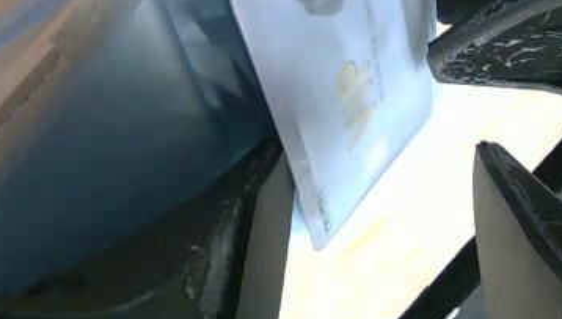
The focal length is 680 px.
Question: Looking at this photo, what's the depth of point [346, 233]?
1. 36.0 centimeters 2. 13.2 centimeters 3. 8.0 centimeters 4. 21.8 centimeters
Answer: 4. 21.8 centimeters

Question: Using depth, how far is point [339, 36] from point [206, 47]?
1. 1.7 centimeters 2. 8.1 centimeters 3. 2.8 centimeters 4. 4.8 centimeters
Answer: 3. 2.8 centimeters

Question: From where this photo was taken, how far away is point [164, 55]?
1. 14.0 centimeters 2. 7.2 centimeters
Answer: 1. 14.0 centimeters

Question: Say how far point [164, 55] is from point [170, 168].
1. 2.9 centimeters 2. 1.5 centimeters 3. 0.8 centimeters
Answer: 1. 2.9 centimeters

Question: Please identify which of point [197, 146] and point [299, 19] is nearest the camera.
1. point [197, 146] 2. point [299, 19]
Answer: 2. point [299, 19]

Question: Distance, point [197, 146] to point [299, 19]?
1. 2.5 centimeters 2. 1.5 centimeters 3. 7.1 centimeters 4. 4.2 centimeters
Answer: 4. 4.2 centimeters

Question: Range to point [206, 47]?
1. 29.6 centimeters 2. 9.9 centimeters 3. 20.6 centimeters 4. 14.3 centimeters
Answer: 4. 14.3 centimeters

